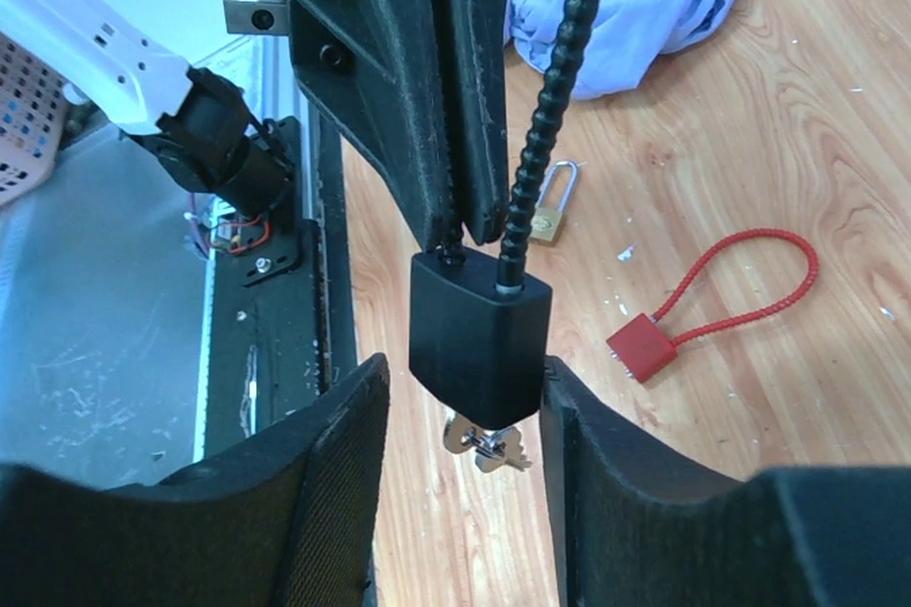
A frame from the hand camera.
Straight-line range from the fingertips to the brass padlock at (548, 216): 12.1 in.
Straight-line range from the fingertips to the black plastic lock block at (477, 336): 1.2 in.
